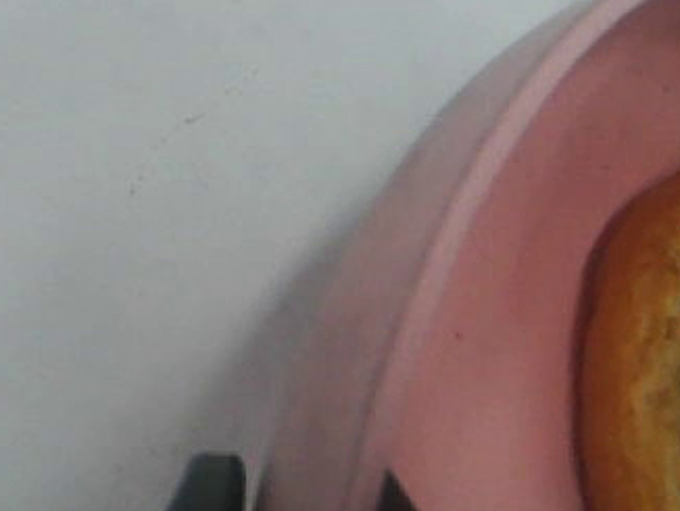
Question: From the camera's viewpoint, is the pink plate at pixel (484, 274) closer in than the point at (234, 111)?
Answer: Yes

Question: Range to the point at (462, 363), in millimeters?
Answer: 144 mm

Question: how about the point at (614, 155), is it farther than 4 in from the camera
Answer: Yes

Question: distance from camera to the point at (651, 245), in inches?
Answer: 5.9 in

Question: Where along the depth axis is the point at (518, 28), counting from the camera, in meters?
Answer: 0.296 m

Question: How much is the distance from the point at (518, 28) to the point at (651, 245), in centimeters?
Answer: 15.9 cm

